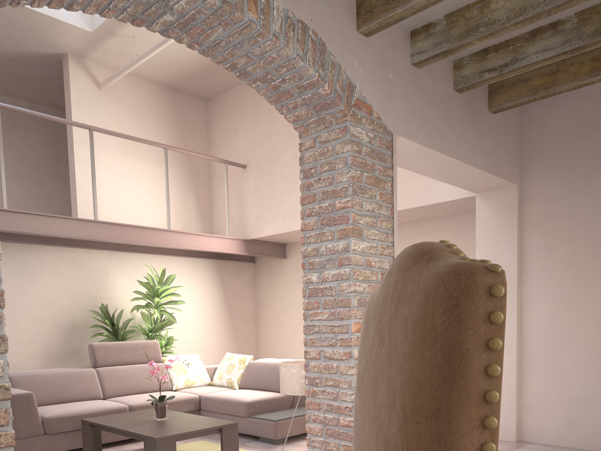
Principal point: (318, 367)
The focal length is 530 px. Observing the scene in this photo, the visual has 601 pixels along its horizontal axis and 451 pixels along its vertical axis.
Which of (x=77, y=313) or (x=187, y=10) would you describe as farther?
(x=77, y=313)

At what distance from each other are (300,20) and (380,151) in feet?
2.70

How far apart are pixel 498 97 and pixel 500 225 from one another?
1051mm

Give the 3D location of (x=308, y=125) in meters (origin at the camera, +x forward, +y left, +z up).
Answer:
(3.10, 0.06, 1.41)

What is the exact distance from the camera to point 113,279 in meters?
6.53

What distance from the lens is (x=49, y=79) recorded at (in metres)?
6.76

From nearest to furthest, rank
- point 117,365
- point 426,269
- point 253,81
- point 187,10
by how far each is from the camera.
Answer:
1. point 426,269
2. point 187,10
3. point 253,81
4. point 117,365

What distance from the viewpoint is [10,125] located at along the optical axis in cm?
726

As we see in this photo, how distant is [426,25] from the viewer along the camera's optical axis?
323cm

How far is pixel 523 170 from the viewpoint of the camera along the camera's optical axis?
4.59 m

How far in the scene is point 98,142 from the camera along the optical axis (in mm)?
6424

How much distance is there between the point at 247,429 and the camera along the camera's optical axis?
507cm

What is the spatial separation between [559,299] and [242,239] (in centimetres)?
413

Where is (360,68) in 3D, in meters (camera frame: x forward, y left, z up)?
(2.98, -0.23, 1.67)

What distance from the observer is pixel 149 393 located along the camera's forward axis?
18.6ft

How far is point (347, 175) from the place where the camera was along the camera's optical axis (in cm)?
297

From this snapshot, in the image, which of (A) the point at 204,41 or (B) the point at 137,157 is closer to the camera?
(A) the point at 204,41

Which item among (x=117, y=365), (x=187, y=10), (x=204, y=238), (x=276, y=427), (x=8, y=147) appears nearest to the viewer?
(x=187, y=10)

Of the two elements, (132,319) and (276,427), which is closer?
(276,427)

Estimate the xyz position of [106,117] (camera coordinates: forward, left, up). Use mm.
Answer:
(6483, 2583, 3052)

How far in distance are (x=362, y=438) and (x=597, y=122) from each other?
435 centimetres

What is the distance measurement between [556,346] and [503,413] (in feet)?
2.44

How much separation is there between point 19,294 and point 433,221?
462 centimetres
